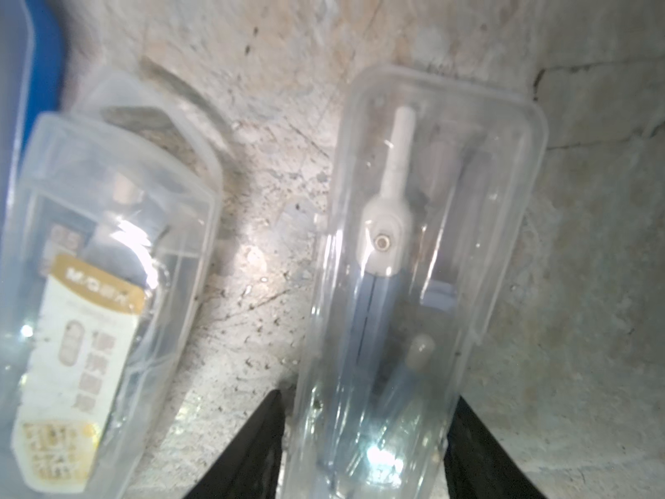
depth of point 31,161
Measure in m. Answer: 0.076
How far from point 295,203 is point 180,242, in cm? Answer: 3.2
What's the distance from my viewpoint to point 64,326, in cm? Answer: 7.8
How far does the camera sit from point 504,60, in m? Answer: 0.069
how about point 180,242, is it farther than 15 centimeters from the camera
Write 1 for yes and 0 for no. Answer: 0
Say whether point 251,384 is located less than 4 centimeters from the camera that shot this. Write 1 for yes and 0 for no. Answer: 0
